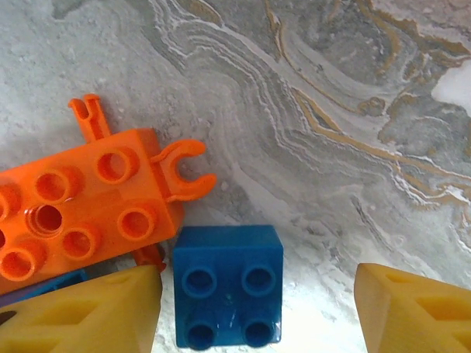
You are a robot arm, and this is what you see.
> Say whether the orange lego @ (77, 209) is left of the gripper.
yes
> If I'm looking through this camera, how far away is the blue lego @ (227, 287)?
86 mm
> What lateral correction lines the TCP up with the blue lego @ (227, 287)?
8 mm left
> Going by the picture from the wrist, should the gripper shift up or shift down to point at the orange lego @ (77, 209)?
up
